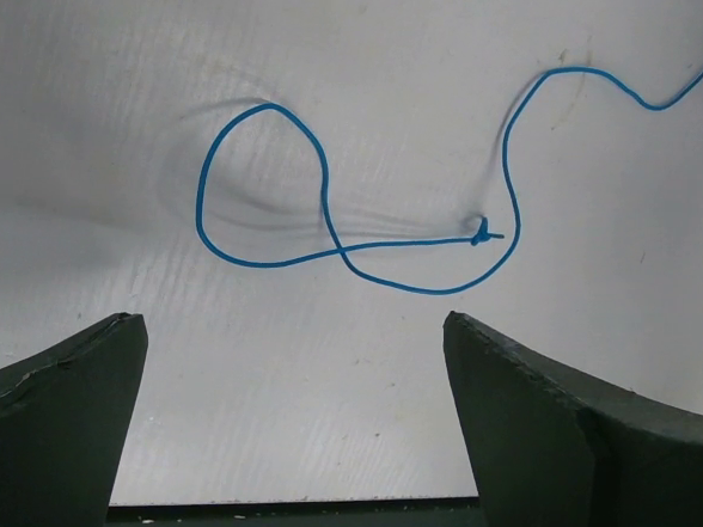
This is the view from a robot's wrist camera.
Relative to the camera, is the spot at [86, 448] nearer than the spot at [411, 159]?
yes
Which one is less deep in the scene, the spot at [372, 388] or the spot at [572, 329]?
the spot at [372, 388]
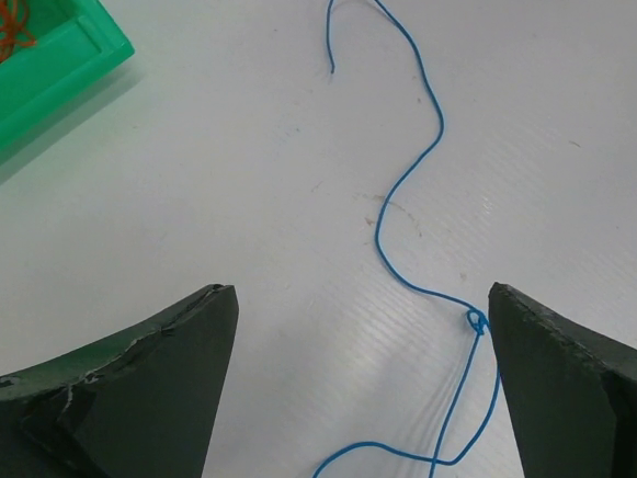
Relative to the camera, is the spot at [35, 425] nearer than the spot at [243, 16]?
yes
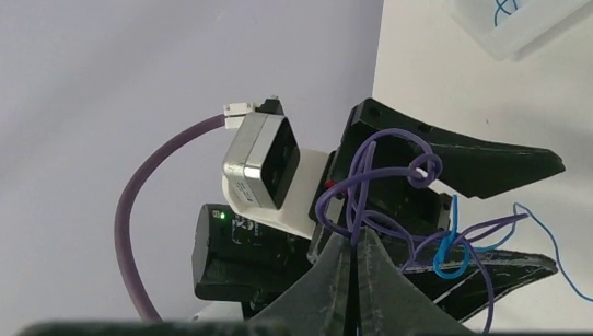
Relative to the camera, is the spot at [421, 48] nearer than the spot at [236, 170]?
no
